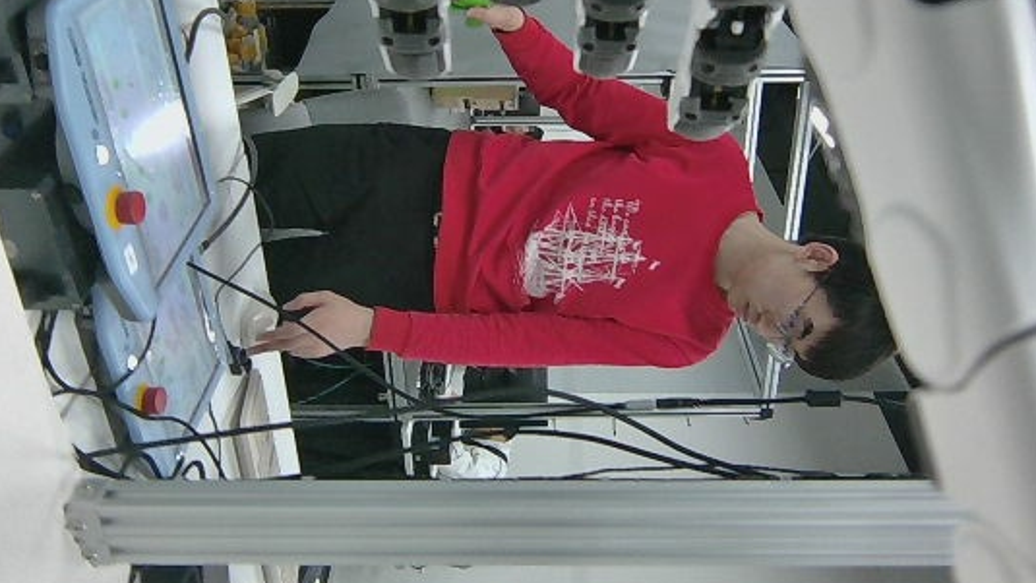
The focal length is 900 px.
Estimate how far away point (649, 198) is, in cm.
137.5
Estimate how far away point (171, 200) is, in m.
0.831
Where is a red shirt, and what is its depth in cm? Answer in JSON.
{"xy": [574, 254], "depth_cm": 136.5}
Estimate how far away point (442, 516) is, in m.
0.656
